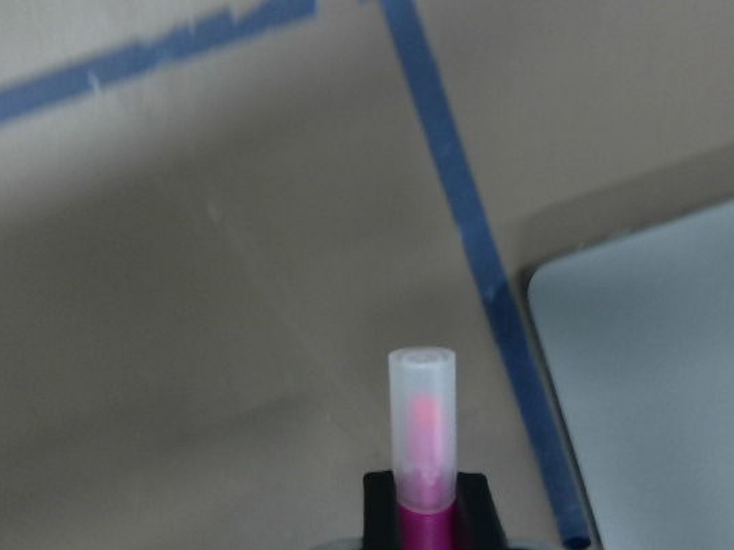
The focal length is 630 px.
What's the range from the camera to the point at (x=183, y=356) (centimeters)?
It's about 19.3 centimeters away.
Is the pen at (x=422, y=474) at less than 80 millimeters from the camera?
No.
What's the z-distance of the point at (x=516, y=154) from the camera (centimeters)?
Roughly 18.7 centimeters.
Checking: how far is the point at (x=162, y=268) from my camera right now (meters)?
Its depth is about 0.189 meters.
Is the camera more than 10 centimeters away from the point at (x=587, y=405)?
Yes.
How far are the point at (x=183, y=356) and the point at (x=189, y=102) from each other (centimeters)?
I'd say 7.5 centimeters.
